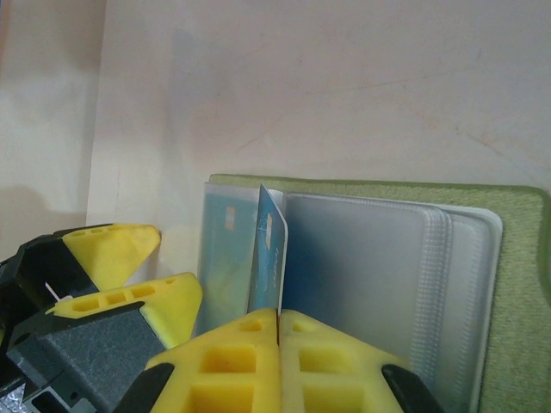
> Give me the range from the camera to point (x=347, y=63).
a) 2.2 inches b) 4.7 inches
b) 4.7 inches
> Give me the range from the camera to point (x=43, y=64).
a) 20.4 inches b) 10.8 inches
a) 20.4 inches
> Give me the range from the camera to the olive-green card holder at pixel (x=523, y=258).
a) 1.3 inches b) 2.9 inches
b) 2.9 inches
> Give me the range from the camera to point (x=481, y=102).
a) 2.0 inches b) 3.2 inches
b) 3.2 inches
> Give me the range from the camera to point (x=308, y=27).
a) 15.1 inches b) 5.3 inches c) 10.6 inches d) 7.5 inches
b) 5.3 inches
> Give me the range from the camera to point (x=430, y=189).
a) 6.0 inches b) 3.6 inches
b) 3.6 inches
